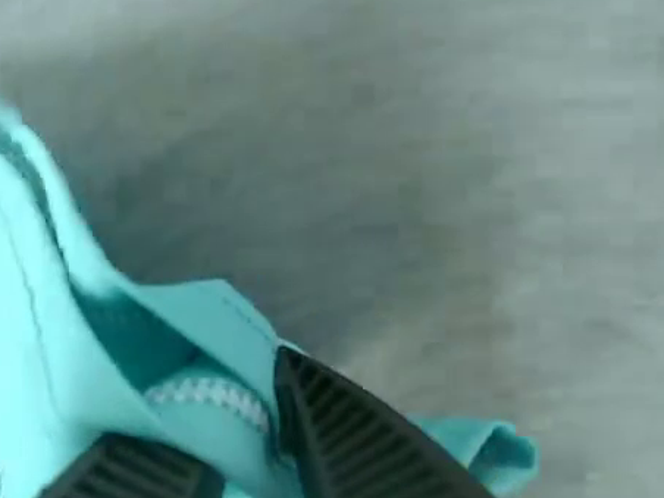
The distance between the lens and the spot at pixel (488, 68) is 0.24 m.
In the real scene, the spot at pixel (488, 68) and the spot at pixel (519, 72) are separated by 0.01 m, point to point.
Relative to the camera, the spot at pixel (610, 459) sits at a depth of 0.24 m.
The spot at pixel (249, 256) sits 0.25 m from the camera.
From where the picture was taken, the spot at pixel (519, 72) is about 0.24 m away.
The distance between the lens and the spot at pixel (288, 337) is 0.25 m.
